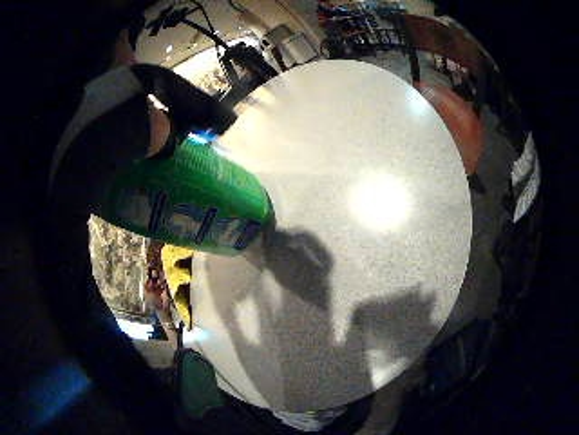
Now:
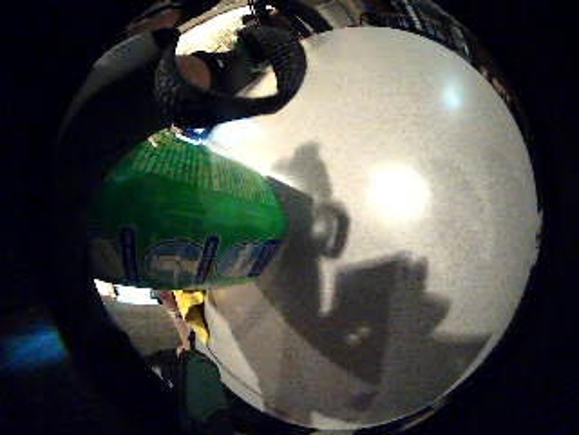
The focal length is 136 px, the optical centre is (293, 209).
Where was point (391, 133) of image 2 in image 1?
[275, 136]
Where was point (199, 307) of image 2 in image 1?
[186, 288]
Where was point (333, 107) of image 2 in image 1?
[258, 134]
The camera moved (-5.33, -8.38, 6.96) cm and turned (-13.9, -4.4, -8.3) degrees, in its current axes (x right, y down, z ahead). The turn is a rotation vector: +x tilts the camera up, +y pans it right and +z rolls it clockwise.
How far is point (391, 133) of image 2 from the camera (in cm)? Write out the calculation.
Same point in image 1: (275, 136)
Lens distortion: too large to triangulate
Depth ≈ 6.2 cm
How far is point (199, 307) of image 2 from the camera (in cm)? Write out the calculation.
Same point in image 1: (186, 288)
Lens distortion: too large to triangulate
Depth ≈ 15.4 cm
